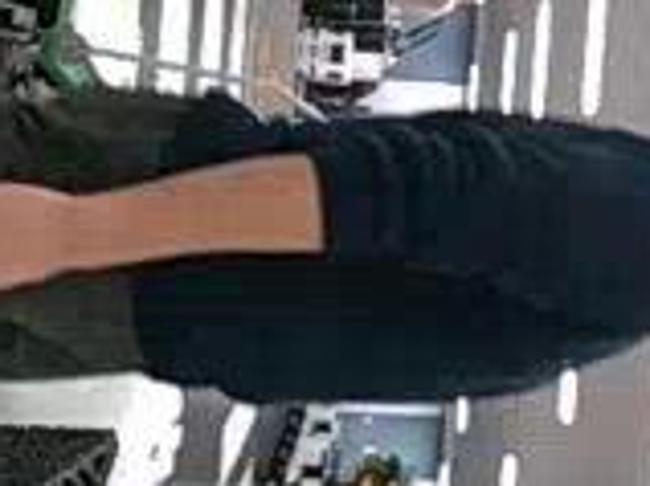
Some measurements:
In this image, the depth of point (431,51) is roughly 296 in.
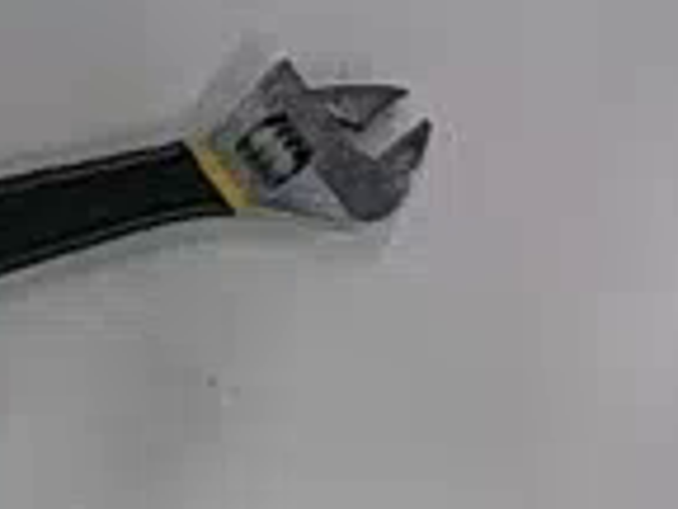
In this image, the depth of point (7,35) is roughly 10 in.
